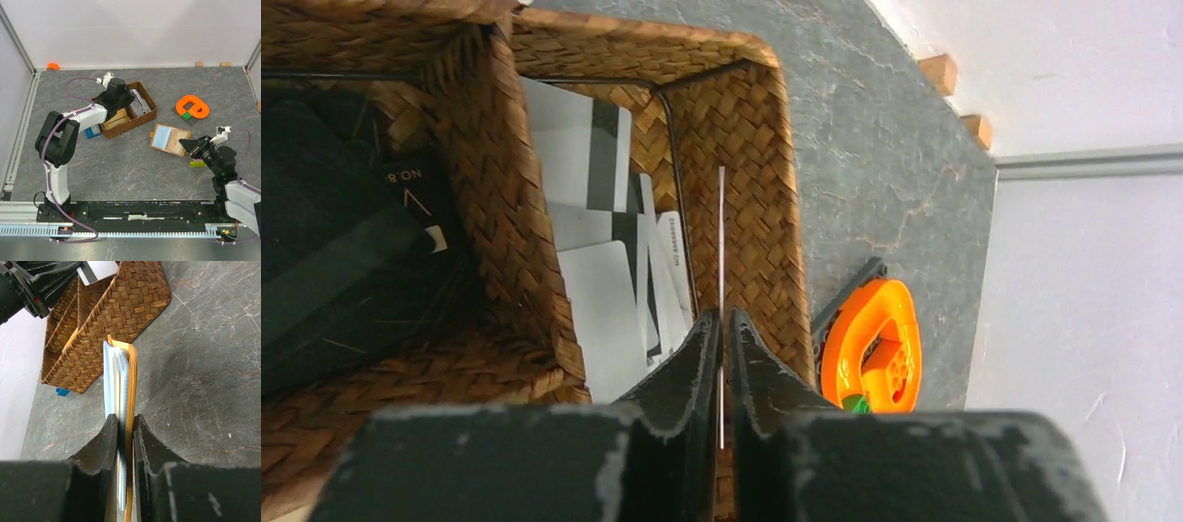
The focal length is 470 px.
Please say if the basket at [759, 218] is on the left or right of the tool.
right

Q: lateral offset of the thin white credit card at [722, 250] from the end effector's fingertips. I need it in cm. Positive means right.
-0.1

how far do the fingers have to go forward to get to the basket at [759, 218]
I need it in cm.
6.9

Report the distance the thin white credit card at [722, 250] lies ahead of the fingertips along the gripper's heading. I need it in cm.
6.7

